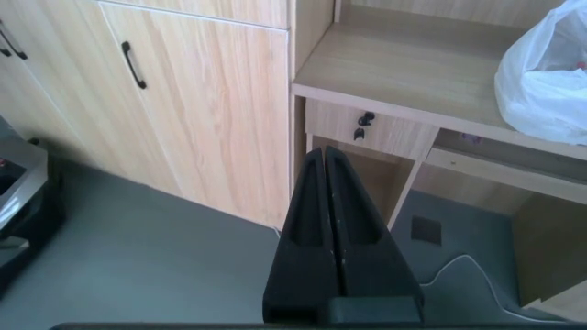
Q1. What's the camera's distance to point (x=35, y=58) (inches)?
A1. 33.2 in.

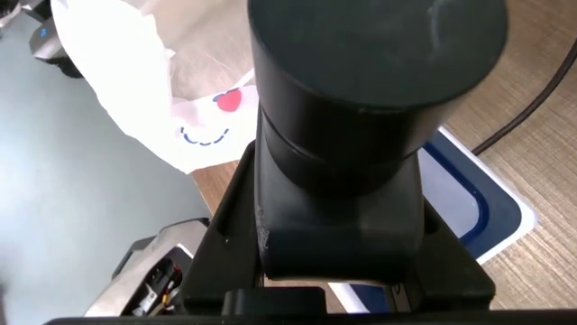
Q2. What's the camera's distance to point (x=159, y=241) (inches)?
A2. 37.1 in.

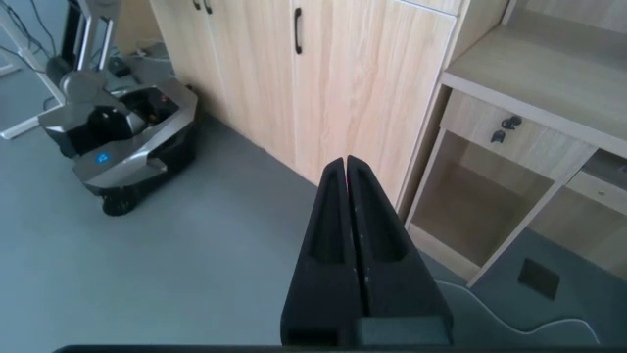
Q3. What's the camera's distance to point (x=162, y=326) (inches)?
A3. 37.3 in.

